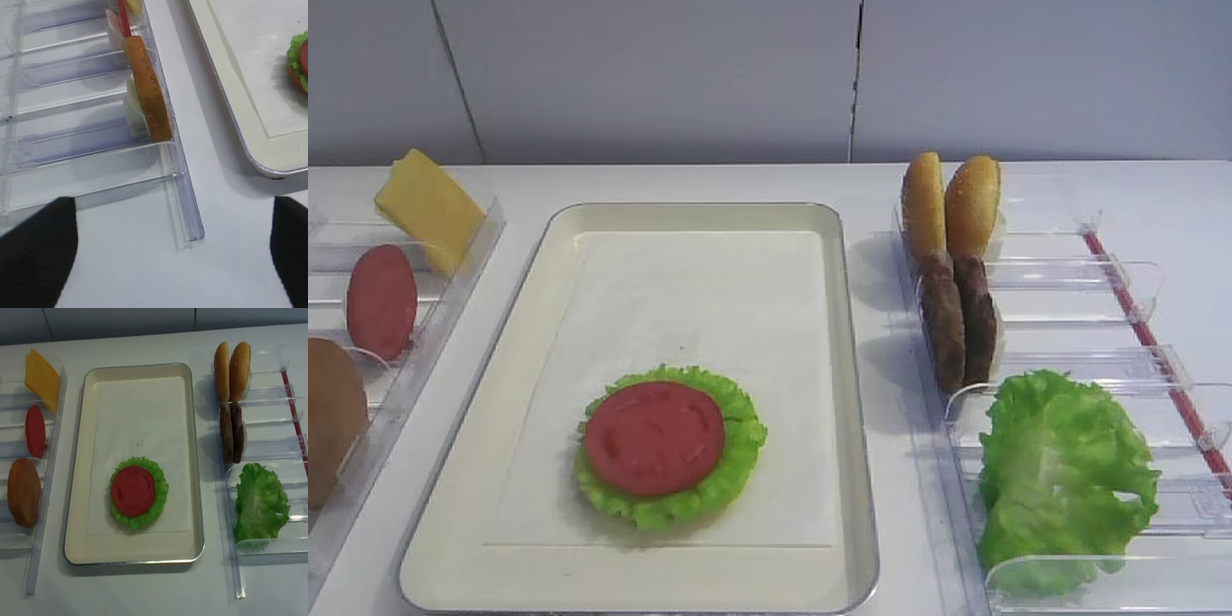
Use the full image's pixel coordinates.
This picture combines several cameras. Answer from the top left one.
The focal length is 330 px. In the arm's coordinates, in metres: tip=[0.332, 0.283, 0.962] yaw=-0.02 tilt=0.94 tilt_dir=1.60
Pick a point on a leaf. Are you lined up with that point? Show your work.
Leaf: at (295, 50)
Where the gripper would land if lowered straight down: (186, 289)
Offset right in the picture ≈ 0.123 m
Offset up in the picture ≈ 0.235 m
Picture right, in the arm's axes = (cos(yaw), sin(yaw)) = (cos(-0.02), sin(-0.02)) = (1.000, -0.020)
Picture up, in the arm's axes = (-sin(yaw), cos(yaw)) = (0.020, 1.000)
Move = offset right × picture right + offset up × picture up = 0.123 × (1.000, -0.020) + 0.235 × (0.020, 1.000) = (0.128, 0.233) m
Goal = tip + move = (0.332, 0.283) + (0.128, 0.233) = (0.460, 0.516) m
Distance to move = √(0.128² + 0.233²) = 0.266 m
Lined up (within 0.02 m)? 0.266 ≥ 0.02, so no
